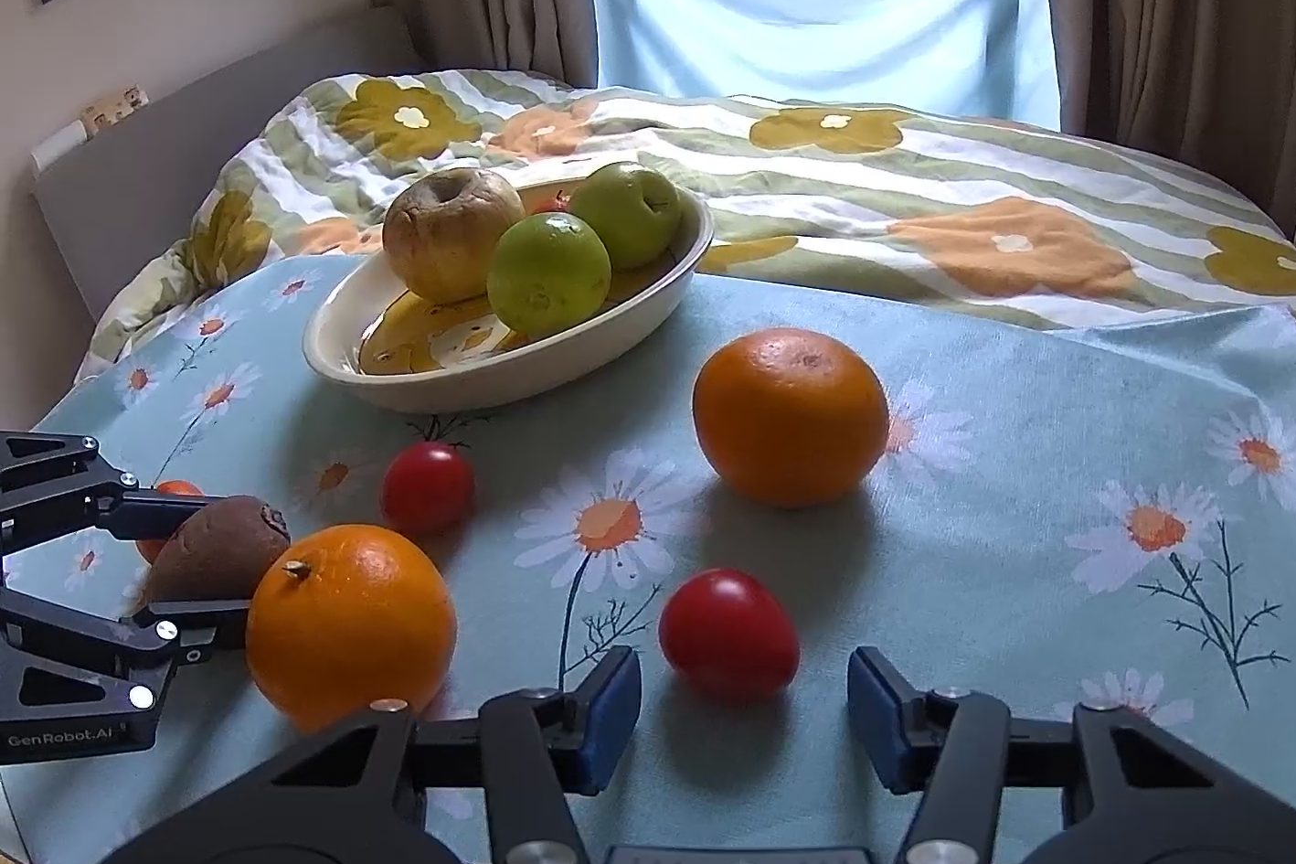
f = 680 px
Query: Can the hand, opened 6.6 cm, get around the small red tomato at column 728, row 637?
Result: yes
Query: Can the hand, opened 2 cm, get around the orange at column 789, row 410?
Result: no
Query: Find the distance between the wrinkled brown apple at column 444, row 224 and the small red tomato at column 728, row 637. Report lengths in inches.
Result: 9.7 in
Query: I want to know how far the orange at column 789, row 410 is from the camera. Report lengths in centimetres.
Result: 18.4 cm
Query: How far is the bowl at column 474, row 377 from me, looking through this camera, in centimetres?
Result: 22.4 cm
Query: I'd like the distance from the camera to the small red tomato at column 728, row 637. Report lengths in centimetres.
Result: 13.7 cm
